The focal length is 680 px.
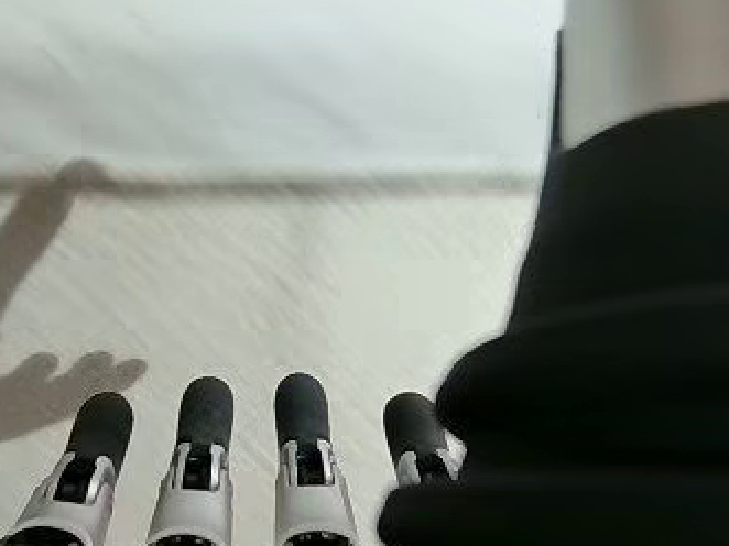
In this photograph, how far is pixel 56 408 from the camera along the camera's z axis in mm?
240

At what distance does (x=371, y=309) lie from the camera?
0.278 meters

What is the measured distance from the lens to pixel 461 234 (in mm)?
287

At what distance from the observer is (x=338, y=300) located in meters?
0.272

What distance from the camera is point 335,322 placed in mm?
273

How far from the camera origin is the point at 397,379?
0.287 meters

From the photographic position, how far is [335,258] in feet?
0.885
